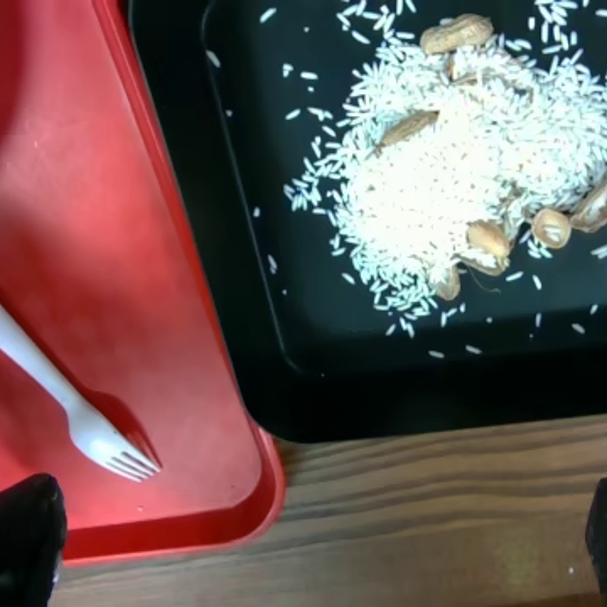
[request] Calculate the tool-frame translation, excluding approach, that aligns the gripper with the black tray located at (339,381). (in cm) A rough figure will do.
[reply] Aligning the claw with the black tray located at (339,381) in the tool frame takes 1 centimeter right and 7 centimeters down.
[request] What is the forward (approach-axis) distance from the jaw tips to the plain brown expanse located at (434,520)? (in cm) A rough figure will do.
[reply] 14 centimeters ahead.
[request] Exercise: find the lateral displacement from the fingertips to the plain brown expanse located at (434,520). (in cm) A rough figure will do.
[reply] 6 centimeters right to line up with the plain brown expanse located at (434,520).
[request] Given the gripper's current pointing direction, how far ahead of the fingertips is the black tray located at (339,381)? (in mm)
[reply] 147 millimeters from the fingertips.
